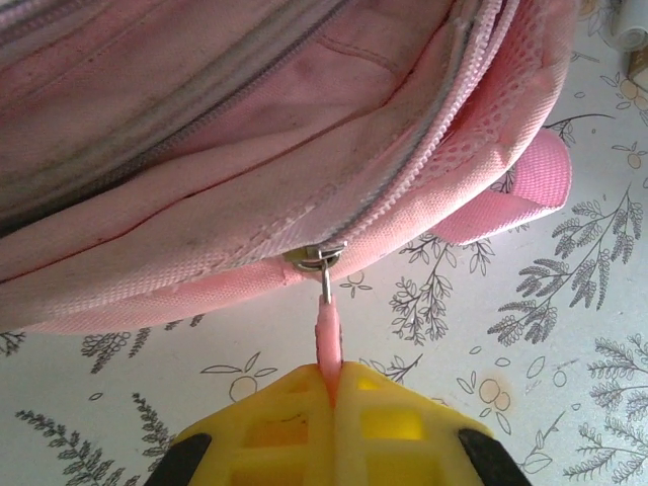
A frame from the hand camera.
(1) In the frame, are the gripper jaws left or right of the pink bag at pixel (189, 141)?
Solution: right
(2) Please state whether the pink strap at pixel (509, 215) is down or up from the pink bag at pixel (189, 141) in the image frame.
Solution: down
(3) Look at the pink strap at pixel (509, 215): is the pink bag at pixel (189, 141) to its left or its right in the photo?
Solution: left
